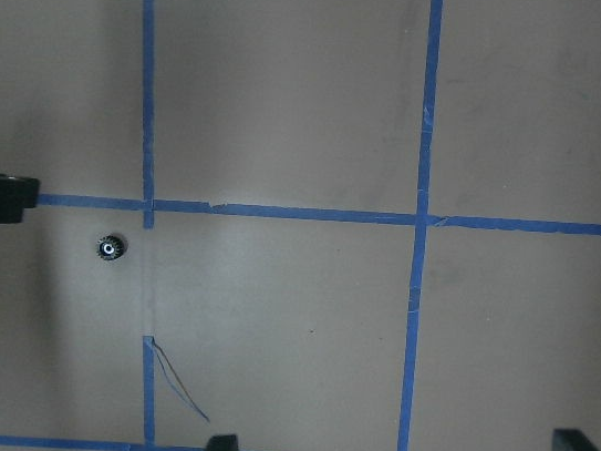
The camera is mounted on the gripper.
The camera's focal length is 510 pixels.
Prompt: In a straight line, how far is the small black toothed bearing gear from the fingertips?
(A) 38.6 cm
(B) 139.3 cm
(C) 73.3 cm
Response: A

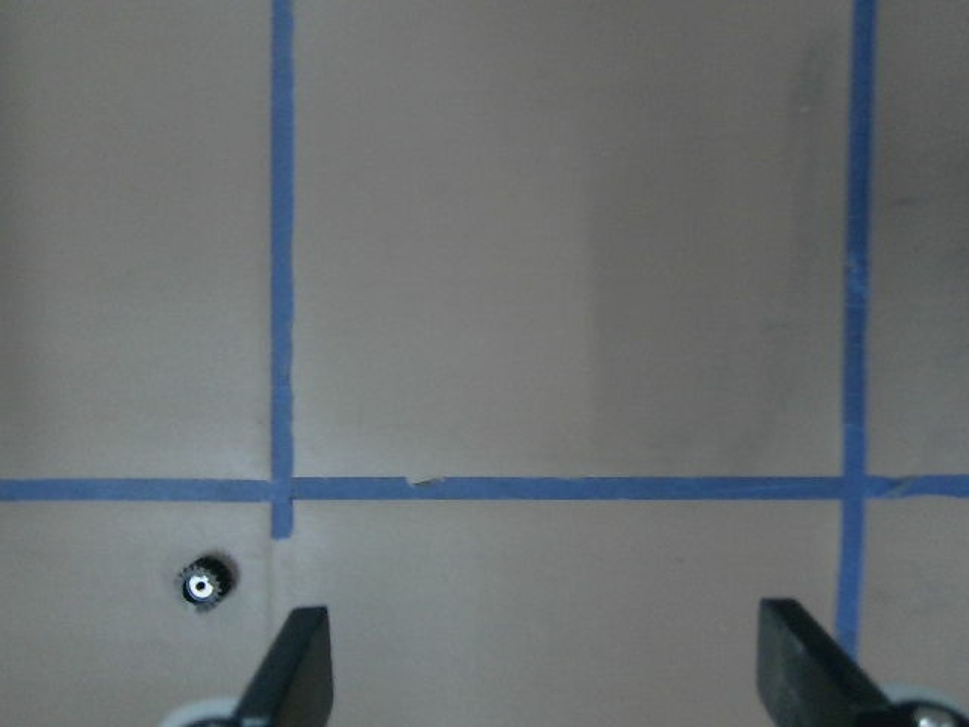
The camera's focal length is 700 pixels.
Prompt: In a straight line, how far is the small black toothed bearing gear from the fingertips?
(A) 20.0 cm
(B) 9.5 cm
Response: A

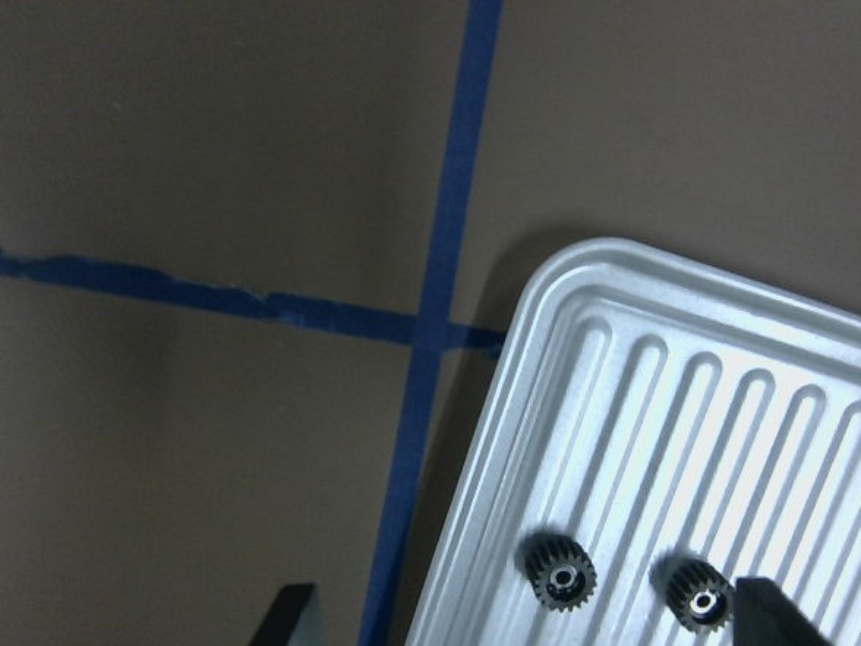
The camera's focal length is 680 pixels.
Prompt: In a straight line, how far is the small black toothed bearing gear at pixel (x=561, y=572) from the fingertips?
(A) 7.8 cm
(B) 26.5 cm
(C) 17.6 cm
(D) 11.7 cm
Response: A

